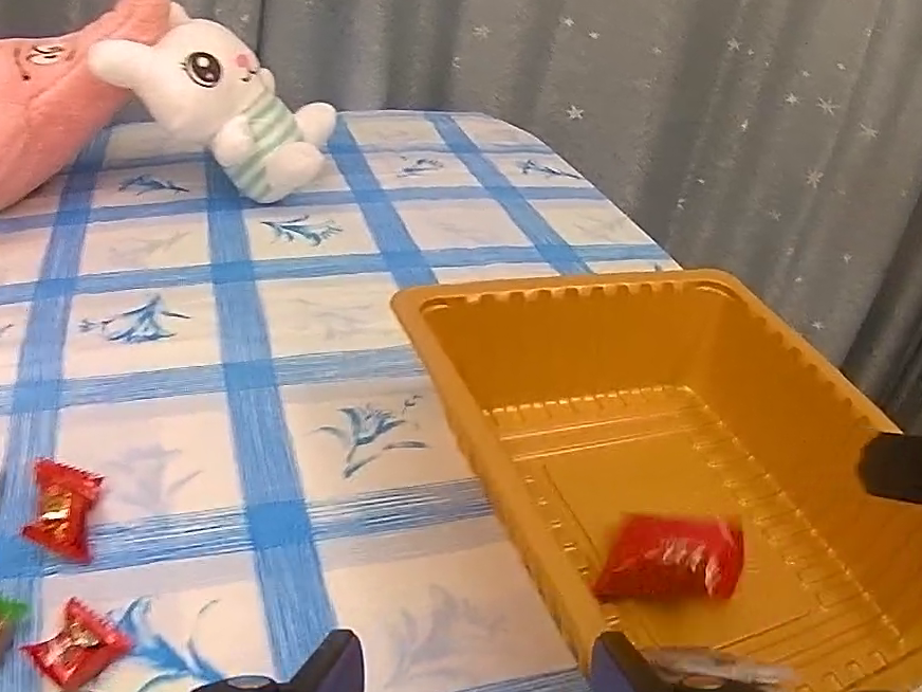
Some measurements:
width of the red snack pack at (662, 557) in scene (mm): 34
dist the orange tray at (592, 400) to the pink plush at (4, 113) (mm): 442
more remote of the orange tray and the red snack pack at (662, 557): orange tray
